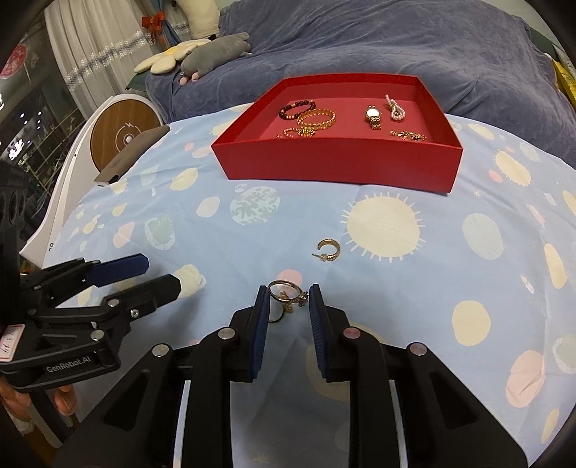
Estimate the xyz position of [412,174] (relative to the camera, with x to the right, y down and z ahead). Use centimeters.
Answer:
(10.7, -5.1, 16.4)

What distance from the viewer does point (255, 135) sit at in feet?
0.93

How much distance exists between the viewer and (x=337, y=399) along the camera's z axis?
0.331ft

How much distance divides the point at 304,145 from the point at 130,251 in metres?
0.23

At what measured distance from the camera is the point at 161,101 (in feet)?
3.06

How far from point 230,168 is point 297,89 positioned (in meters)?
0.23

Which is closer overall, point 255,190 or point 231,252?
point 231,252

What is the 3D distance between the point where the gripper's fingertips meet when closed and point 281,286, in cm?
2.6

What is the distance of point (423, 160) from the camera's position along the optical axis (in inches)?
5.83

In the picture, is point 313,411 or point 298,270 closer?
point 313,411

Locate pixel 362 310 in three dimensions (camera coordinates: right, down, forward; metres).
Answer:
(0.048, 0.049, 0.131)

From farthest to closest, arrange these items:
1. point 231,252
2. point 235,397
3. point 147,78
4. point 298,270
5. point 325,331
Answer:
1. point 147,78
2. point 231,252
3. point 298,270
4. point 235,397
5. point 325,331

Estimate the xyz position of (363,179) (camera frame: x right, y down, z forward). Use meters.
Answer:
(0.069, -0.049, 0.189)

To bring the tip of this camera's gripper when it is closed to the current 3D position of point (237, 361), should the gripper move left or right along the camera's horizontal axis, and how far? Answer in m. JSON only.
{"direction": "left", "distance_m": 0.019}

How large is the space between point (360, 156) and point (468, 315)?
150mm

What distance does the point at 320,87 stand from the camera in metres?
0.33

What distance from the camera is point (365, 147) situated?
0.16 meters

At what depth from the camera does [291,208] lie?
0.20 metres

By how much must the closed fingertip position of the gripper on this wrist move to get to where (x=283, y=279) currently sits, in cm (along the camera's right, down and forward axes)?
(-0.5, -0.4, 2.9)

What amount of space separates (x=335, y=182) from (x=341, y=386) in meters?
0.17

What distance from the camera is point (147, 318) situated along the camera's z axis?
15.9cm

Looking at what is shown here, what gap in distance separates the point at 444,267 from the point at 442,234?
0.03 meters

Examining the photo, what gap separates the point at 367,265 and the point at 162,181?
0.983 ft

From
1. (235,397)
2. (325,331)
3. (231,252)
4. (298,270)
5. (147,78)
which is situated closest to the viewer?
(325,331)

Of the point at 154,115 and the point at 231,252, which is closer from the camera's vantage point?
the point at 231,252

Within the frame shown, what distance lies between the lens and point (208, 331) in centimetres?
14.4

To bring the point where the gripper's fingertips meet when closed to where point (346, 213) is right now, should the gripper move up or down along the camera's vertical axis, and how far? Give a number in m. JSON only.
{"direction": "up", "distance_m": 0.053}
